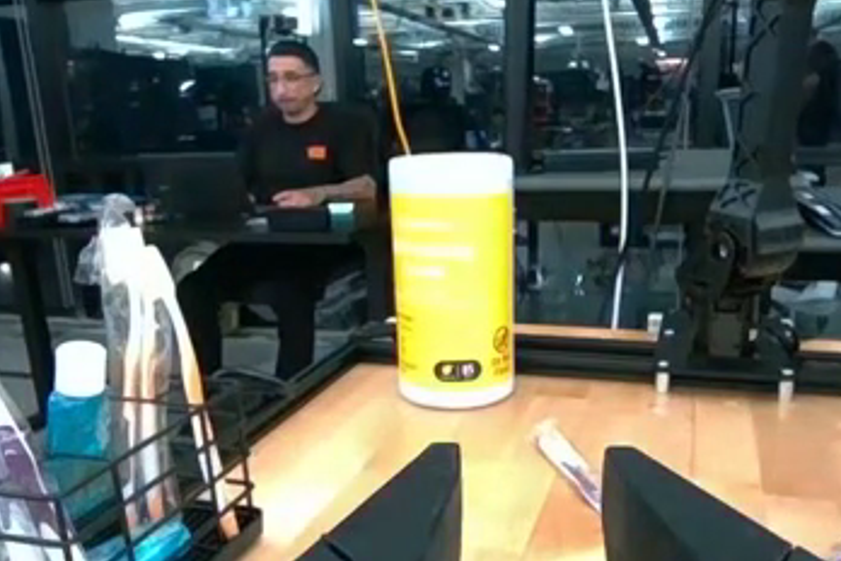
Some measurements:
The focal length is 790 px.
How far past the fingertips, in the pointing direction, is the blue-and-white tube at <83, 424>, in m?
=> 0.249 m in the pointing direction.
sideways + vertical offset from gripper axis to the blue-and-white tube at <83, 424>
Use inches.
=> You'd move 7.7 in to the left and 4.5 in down.
